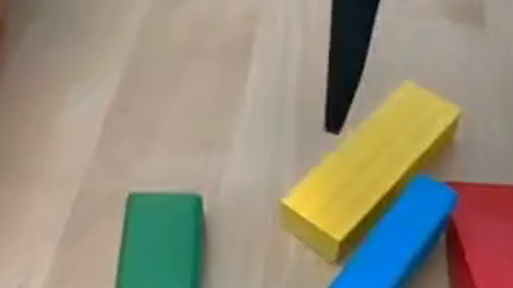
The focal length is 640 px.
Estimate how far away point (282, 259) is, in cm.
20.5
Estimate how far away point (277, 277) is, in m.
0.202
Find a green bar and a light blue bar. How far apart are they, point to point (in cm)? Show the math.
Green bar: at (159, 261), depth ≈ 18.9 cm
Light blue bar: at (371, 283), depth ≈ 17.5 cm
Difference across the image ≈ 6.0 cm
Depth difference = 18.9 − 17.5 = 1.4 cm
Total distance = √(difference across the image² + depth difference²) = √(6.0² + 1.4²) = 6.2 cm
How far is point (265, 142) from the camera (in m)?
0.230
